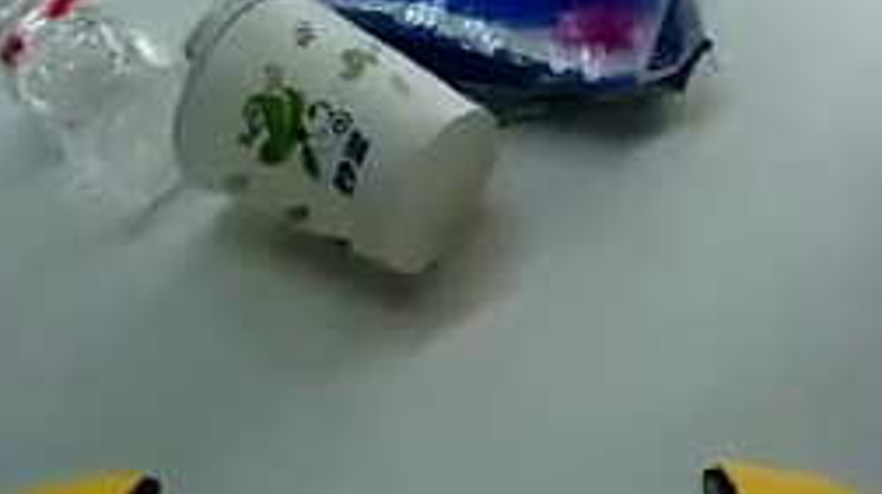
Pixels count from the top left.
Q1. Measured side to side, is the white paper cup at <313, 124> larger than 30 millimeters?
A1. Yes.

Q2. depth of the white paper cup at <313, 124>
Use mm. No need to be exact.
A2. Approximately 203 millimeters.

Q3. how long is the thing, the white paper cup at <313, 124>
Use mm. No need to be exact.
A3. Approximately 95 millimeters.

